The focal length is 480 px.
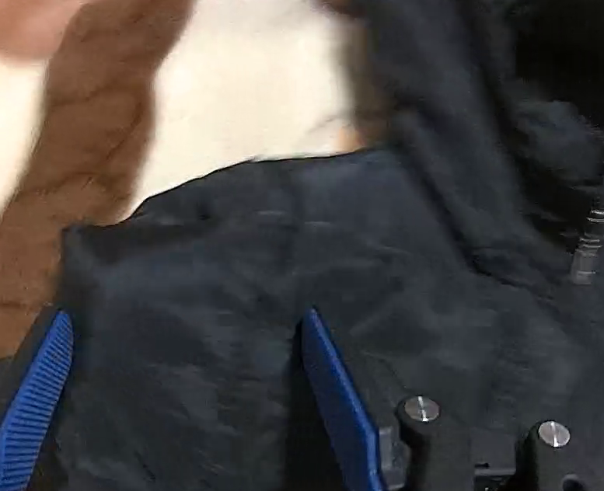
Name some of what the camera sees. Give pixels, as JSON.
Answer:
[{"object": "jacket", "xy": [427, 316]}]

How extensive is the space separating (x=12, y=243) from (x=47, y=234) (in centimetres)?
1.6

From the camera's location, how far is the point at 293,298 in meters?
0.128

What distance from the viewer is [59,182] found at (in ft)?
0.615

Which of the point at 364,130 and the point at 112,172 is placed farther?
the point at 364,130

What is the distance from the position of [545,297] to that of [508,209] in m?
0.045

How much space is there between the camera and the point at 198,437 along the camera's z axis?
0.110m

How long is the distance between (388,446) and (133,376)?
0.214 feet

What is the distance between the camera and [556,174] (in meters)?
0.225

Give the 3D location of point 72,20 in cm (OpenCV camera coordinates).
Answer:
(-12.7, -12.8, 22.7)

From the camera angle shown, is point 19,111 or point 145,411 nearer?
point 145,411

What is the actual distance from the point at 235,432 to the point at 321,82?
210mm

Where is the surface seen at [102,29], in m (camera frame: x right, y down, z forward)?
(-0.108, -0.121, 0.229)

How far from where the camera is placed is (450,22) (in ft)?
0.719

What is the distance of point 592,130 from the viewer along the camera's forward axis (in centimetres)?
29.1

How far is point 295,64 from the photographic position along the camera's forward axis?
0.873 ft

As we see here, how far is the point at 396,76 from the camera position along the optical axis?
0.222 meters

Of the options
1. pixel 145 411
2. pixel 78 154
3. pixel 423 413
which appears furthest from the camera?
pixel 78 154
